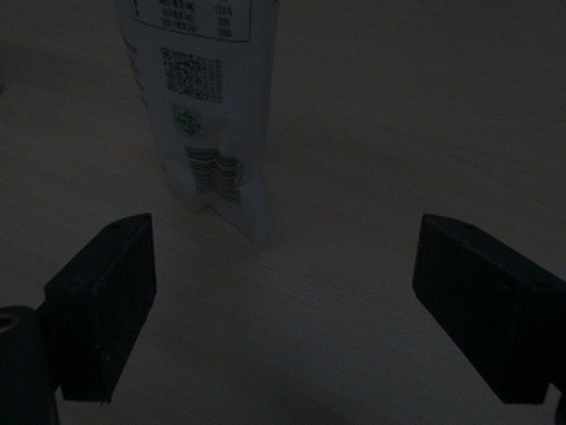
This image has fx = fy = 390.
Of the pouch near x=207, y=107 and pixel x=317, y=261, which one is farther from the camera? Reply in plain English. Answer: Of pixel x=317, y=261 and the pouch near x=207, y=107, the camera is farther from pixel x=317, y=261.
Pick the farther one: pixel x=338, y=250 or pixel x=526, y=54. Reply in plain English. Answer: Comparing how far pixel x=338, y=250 and pixel x=526, y=54 are from the camera, the farther is pixel x=526, y=54.
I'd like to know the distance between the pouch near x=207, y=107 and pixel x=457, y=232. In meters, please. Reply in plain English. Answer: The actual distance between the pouch near x=207, y=107 and pixel x=457, y=232 is close to 0.082 m.
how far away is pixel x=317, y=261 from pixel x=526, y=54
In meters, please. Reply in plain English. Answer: In the real scene, pixel x=526, y=54 and pixel x=317, y=261 are separated by 0.275 m, point to point.
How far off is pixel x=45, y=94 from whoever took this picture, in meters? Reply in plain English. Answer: Measured from the camera, pixel x=45, y=94 is 0.236 m away.
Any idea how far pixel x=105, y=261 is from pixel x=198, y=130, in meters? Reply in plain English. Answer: The Euclidean distance from pixel x=105, y=261 to pixel x=198, y=130 measures 0.073 m.
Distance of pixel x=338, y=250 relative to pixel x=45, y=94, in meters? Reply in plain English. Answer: Between pixel x=45, y=94 and pixel x=338, y=250, the distance is 0.211 m.
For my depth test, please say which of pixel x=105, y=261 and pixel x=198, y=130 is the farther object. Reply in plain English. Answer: Between pixel x=105, y=261 and pixel x=198, y=130, the more distant from the lens is pixel x=198, y=130.
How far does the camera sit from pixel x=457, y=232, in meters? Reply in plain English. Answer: Along the camera's viewing axis, pixel x=457, y=232 is 0.089 m out.
